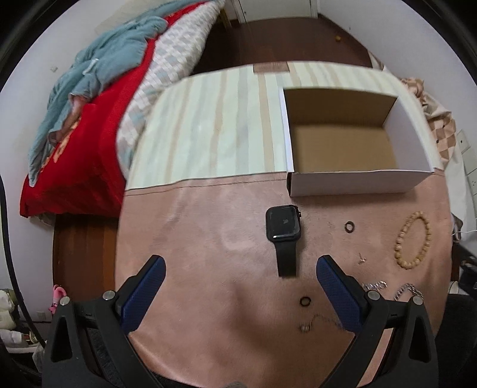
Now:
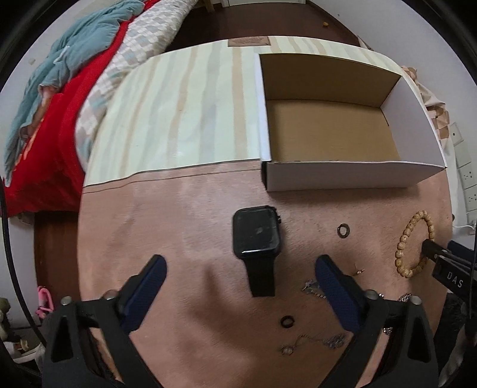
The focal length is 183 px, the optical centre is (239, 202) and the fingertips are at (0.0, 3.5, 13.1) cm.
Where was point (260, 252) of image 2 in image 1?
[286, 236]
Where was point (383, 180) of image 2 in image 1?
[381, 186]
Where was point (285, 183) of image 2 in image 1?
[304, 189]
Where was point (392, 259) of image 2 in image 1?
[391, 252]
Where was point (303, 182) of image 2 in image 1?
[317, 188]
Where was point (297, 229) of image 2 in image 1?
[313, 225]
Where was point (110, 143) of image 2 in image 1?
[153, 154]
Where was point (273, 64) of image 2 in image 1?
[294, 97]
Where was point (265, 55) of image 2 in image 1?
[288, 90]
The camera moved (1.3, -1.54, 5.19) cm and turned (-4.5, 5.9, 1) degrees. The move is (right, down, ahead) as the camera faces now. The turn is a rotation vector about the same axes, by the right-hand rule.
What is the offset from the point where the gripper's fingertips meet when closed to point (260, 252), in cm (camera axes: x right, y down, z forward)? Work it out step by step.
Same point in image 1: (286, 236)
Lens distortion: small
Without the rotation = (286, 236) rotated by (4.5, -5.9, -1) degrees = (266, 220)
Parallax in y = 220 - 252 = -32 px
Pixels from centre = 220 - 202 = 18 px
Depth = (focal length * move down - pixels from centre * move ahead) / parallax = (183 * (-1.54) - 18 * 5.19) / (-32) = (-281.82 - 93.42) / (-32) = -375.24 / (-32) = 11.7 cm
Right of the camera = (x - centre x) * depth / focal length = (260 - 239) * 11.7 / 183 = 1.3 cm
Down from the camera = (y - centre y) * depth / focal length = (252 - 202) * 11.7 / 183 = 3.2 cm
From the fingertips = (right, down, depth) - fingertips = (1.3, 3.2, 11.7) - (0.0, 3.5, 13.1) = (1.3, -0.3, -1.4) cm
Between the fingers? yes
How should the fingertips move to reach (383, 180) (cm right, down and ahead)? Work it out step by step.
Same point in image 1: (381, 186)
Lens distortion: too large to triangulate
Estimated depth ~ 13.6 cm
Right of the camera ~ 13.9 cm
Down from the camera ~ -2.1 cm
From the fingertips = (right, down, depth) - fingertips = (13.9, -2.1, 13.6) - (0.0, 3.5, 13.1) = (13.9, -5.6, 0.5) cm
Between the fingers? no
